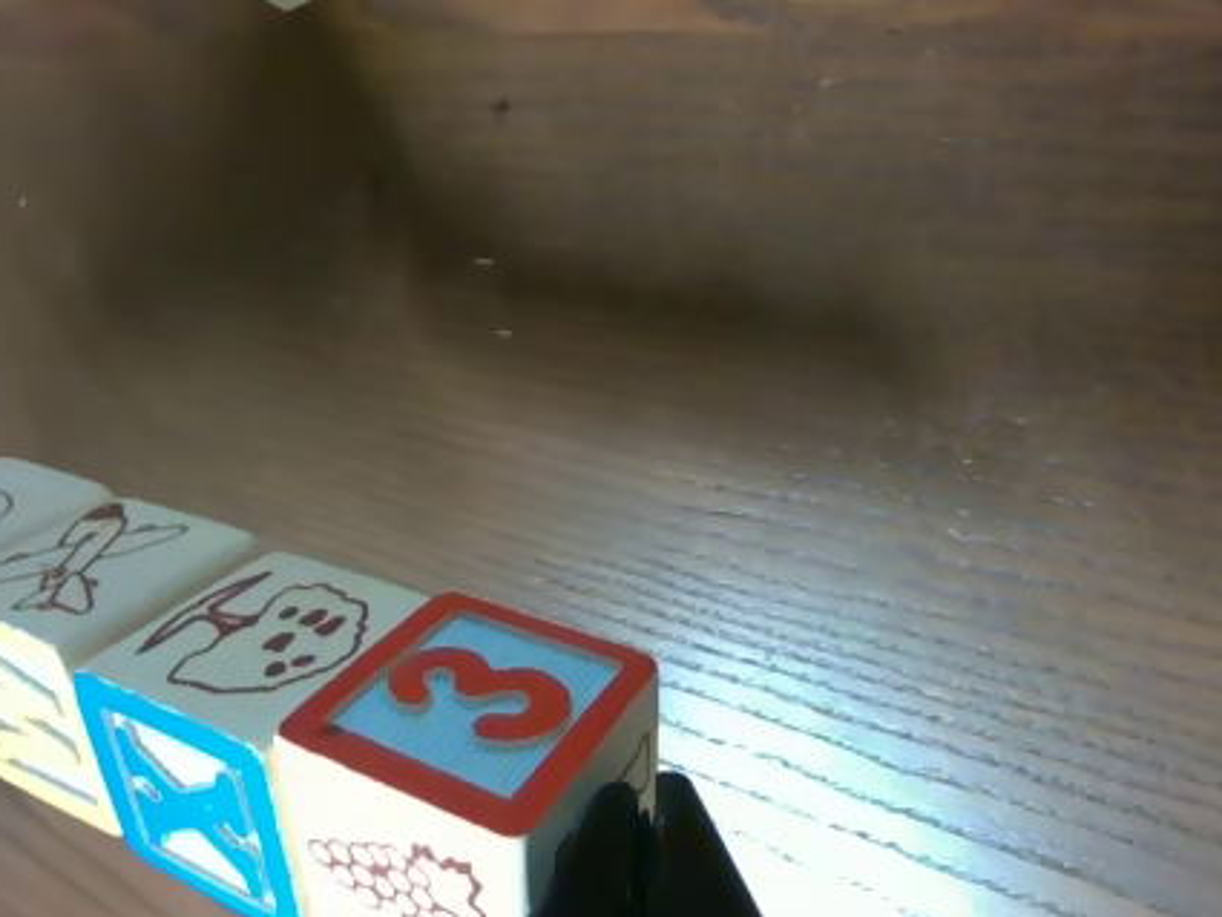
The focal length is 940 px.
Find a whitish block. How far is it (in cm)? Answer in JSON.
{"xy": [188, 691], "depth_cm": 10.2}
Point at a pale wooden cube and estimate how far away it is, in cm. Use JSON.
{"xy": [449, 751], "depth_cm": 9.2}
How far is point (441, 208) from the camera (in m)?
0.223
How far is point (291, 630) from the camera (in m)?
0.112
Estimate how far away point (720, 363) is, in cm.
19.7
